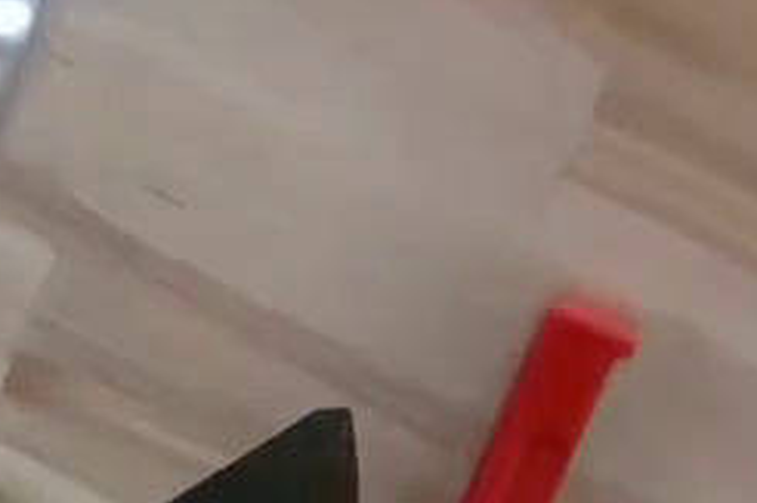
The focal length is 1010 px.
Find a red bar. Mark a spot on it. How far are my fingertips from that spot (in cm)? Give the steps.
Where the fingertips would meet: at (612, 442), depth ≈ 10.9 cm
Red bar: at (526, 476), depth ≈ 16.5 cm
Ahead = object depth - fingertip depth = 16.5 - 10.9 = 5.6 cm
Right of the fingertips ≈ -0.9 cm
Down from the fingertips ≈ 1.5 cm
Total distance = √(ahead² + right² + down²) = √(5.6² + (-0.9)² + 1.5²) = 5.9 cm
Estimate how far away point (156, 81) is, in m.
0.203
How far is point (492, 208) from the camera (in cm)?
19.7
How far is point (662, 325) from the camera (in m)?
0.195
